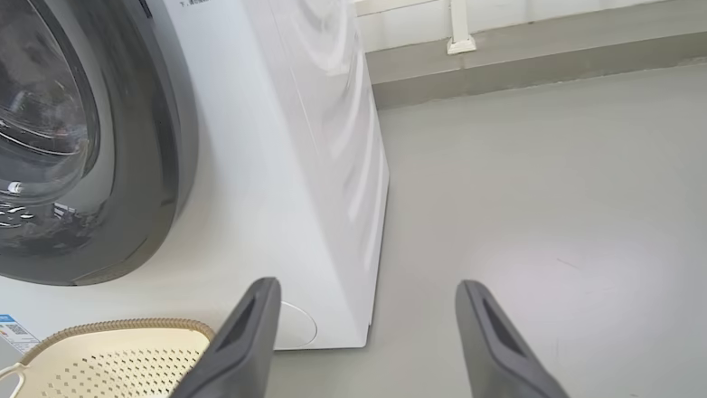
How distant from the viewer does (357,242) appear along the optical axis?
55.4 cm

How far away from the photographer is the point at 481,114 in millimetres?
991

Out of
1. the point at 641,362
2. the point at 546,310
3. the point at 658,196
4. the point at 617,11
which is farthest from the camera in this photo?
the point at 617,11

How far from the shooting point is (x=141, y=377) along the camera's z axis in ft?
1.851

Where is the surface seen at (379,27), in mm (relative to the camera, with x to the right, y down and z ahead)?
(66, -431, 1133)

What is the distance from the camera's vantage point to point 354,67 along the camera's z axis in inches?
25.02

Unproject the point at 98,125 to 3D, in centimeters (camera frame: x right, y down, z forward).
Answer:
(-20.3, -5.9, 35.3)

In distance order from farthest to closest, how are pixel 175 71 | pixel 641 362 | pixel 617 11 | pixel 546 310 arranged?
pixel 617 11 → pixel 546 310 → pixel 641 362 → pixel 175 71

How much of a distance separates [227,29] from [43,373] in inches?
19.27

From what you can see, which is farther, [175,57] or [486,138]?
[486,138]

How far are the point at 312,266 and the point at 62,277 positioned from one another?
26.8 cm

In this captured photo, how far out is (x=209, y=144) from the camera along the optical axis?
389 millimetres

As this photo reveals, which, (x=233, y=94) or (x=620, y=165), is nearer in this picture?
(x=233, y=94)

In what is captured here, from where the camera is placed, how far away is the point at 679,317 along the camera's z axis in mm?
488

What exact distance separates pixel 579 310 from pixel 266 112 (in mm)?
435

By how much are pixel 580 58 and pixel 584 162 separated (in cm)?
34.5

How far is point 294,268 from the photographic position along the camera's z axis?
1.534 ft

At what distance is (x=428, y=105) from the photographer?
108.9 cm

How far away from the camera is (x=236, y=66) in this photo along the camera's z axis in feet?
1.127

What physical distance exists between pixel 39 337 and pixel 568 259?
0.764 metres

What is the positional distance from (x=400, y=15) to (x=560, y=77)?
0.408m

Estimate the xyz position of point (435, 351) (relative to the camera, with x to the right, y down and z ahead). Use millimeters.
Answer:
(100, 186, 532)

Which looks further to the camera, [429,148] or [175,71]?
[429,148]
